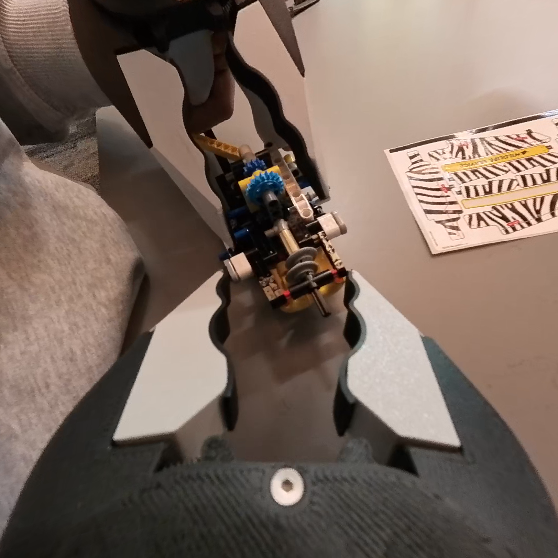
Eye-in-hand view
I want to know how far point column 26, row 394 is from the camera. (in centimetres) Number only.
13.6
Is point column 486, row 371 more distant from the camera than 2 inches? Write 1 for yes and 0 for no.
1
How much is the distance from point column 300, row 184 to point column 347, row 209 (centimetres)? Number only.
5.1
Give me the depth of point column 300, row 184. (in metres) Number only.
0.174
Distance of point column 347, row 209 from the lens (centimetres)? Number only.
20.7
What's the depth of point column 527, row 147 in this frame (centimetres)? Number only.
20.5
